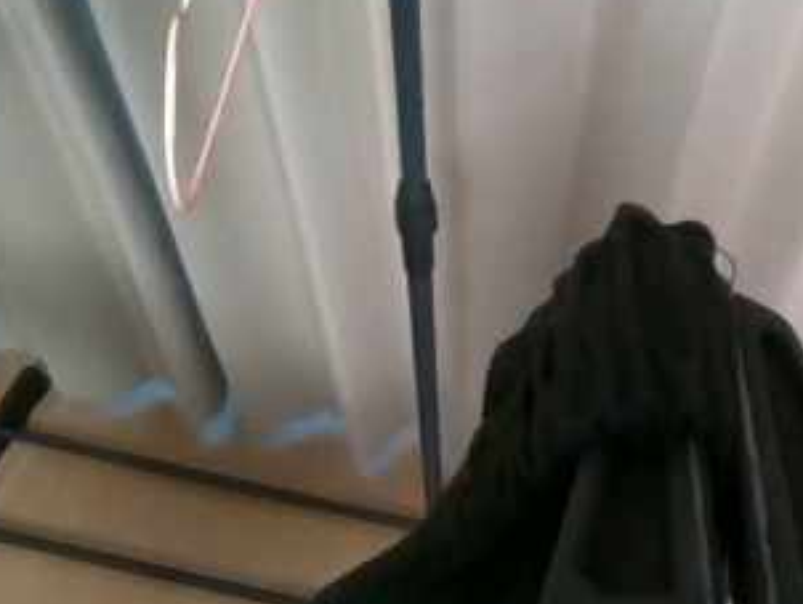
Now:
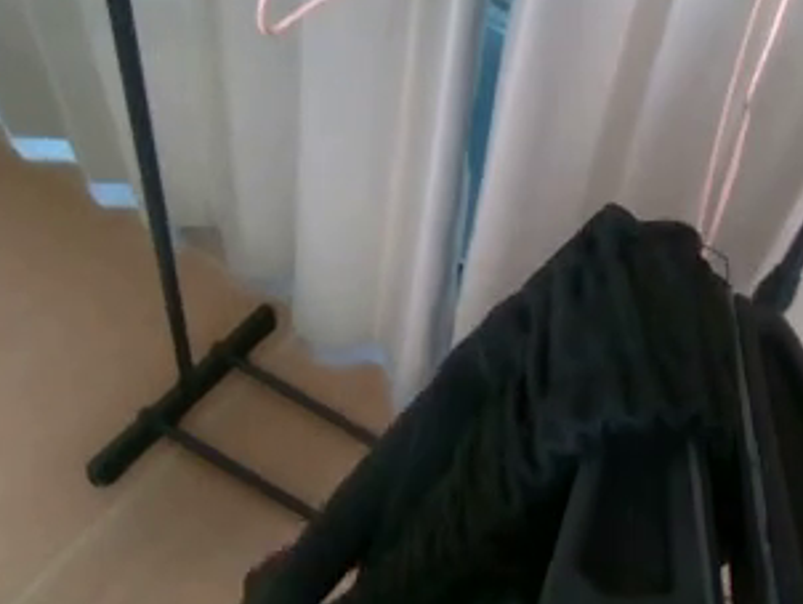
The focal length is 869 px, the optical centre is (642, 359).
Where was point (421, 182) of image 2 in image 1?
[98, 194]
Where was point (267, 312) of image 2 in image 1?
[33, 375]
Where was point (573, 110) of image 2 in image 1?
[208, 74]
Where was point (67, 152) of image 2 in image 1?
out of view
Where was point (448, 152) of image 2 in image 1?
[107, 156]
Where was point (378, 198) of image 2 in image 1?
[81, 224]
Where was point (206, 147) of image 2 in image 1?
out of view
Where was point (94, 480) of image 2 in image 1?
out of view
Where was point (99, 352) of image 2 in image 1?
out of view
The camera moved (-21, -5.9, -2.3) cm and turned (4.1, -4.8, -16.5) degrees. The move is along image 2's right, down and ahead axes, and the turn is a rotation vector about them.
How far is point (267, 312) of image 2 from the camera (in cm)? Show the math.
In image 1: (33, 375)
Lens distortion: too large to triangulate
Depth: about 153.7 cm
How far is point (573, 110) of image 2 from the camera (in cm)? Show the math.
In image 1: (208, 74)
Lens distortion: small
Corrected for the turn = (208, 74) rotated by (-4.1, 4.8, 16.5) degrees = (387, 54)
Shift in x = 387 - 573 = -186 px
Pixels from centre = 387 - 642 = -255 px
Depth = (focal length * move right - pixels from centre * move ahead) / shift = (869 * (-21) - (-255) * (-2.3)) / (-186) = (-18249 - 586.5) / (-186) = -18835.5 / (-186) = 101.3 cm
